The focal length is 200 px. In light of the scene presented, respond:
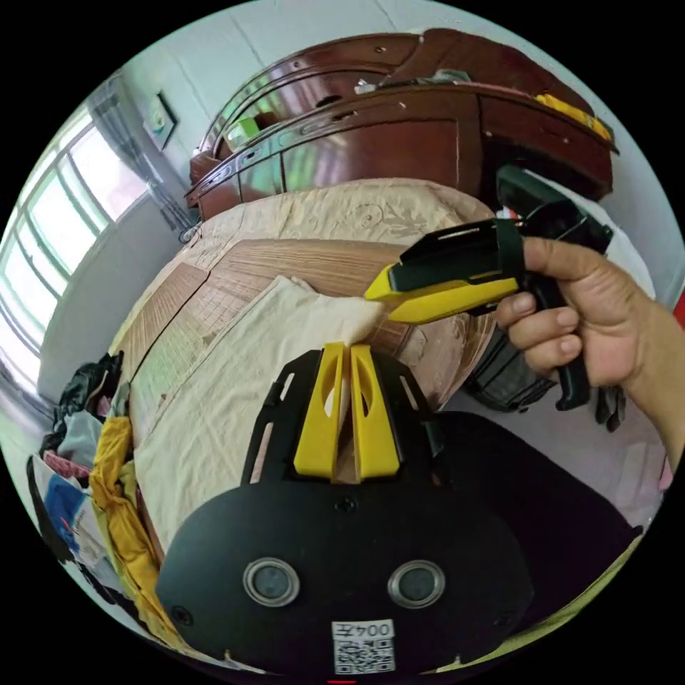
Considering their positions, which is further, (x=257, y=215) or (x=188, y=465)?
(x=257, y=215)

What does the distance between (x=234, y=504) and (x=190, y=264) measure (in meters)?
1.656

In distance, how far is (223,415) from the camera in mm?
366

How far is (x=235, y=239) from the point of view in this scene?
0.951 m

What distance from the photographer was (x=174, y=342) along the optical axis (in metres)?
0.631

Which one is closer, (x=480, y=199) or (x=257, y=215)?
(x=480, y=199)

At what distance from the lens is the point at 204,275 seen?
85.6cm

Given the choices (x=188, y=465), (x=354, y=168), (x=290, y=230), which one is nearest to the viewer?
(x=188, y=465)

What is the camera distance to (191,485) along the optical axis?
28.8 cm

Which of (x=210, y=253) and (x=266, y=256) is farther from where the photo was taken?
(x=210, y=253)

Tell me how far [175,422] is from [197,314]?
461mm

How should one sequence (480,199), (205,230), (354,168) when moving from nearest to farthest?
1. (480,199)
2. (354,168)
3. (205,230)

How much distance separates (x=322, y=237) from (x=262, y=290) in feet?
0.879

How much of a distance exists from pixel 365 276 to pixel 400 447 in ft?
1.477

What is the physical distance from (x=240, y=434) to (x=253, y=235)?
0.945 meters

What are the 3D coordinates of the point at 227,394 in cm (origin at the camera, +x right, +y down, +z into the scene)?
(-26.4, 10.2, 39.5)

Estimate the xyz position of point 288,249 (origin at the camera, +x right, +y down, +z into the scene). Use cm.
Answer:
(-21.3, -36.3, 66.5)

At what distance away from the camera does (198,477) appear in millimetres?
297

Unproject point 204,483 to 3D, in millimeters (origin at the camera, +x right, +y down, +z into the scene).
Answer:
(-287, 270, 287)

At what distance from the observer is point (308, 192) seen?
672 mm

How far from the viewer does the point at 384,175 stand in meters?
0.522

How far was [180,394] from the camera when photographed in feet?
1.353

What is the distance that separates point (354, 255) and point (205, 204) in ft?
6.803
